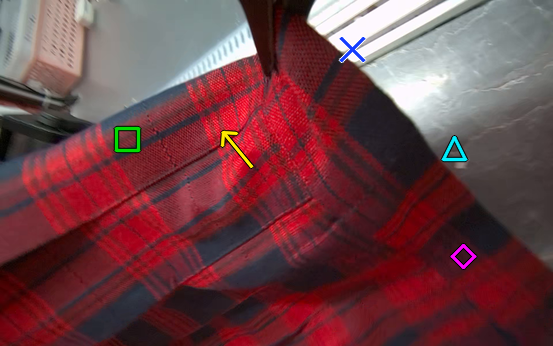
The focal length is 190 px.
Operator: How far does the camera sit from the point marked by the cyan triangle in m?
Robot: About 0.160 m.
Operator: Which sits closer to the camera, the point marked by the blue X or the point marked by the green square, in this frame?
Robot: The point marked by the green square.
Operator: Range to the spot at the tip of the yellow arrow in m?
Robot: About 0.135 m.
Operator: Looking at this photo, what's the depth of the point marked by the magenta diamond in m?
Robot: About 0.131 m.
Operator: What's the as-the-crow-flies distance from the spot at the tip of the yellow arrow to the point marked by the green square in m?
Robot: About 0.060 m.
